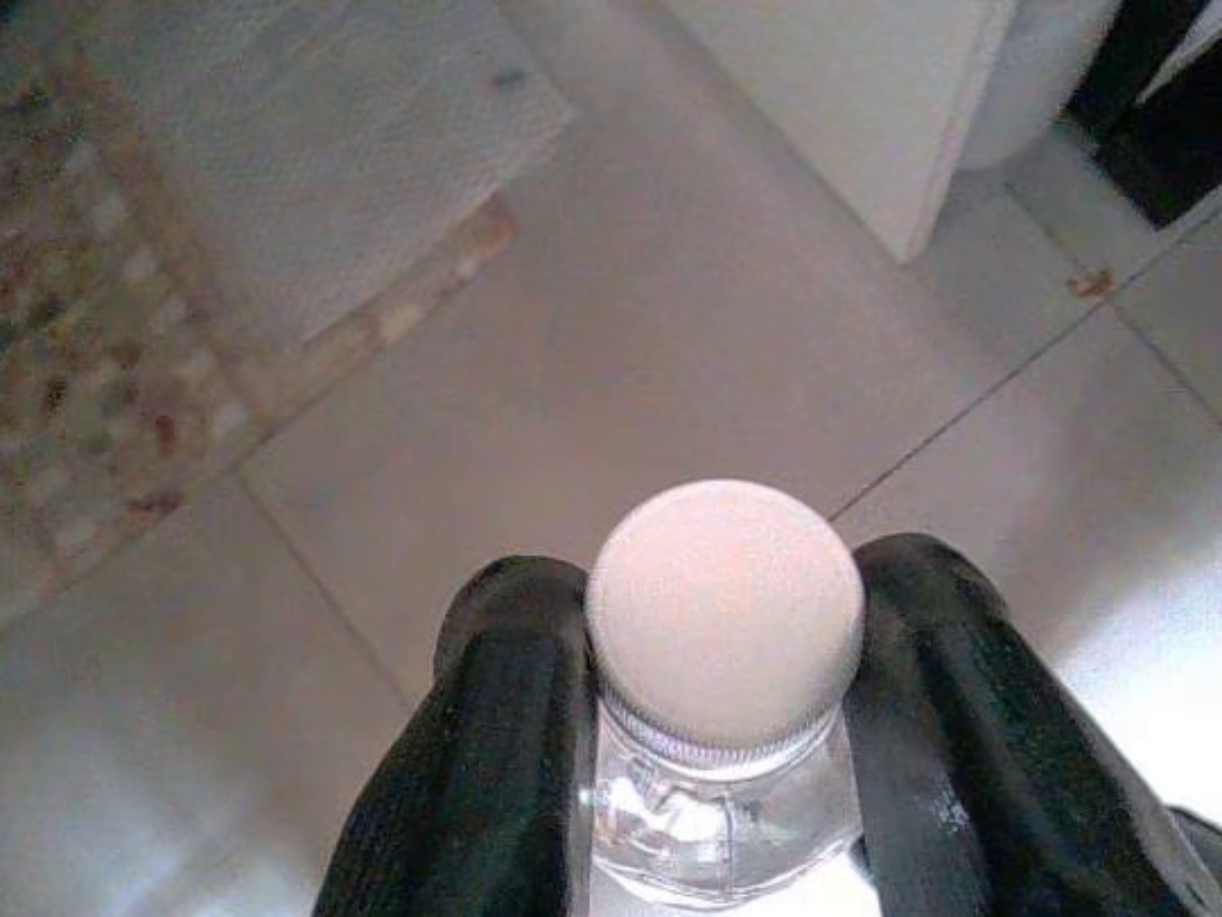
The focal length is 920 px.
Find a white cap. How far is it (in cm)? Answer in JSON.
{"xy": [726, 592], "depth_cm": 8.6}
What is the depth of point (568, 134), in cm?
70.3
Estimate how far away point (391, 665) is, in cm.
73.2
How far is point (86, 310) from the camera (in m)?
0.79
